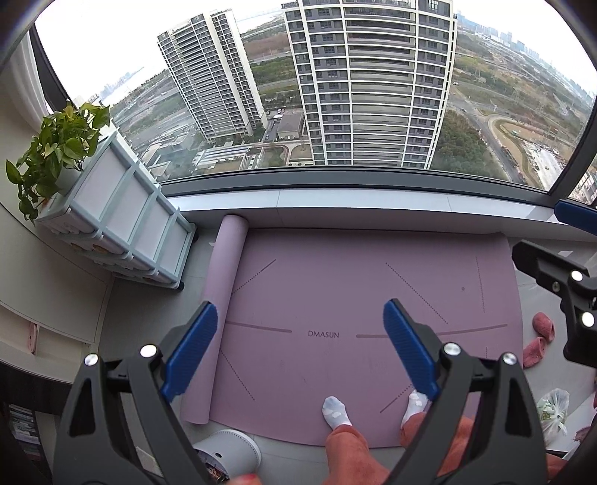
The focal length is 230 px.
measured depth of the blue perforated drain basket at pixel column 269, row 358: not in the image
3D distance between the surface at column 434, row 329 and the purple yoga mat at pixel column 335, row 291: 469 mm
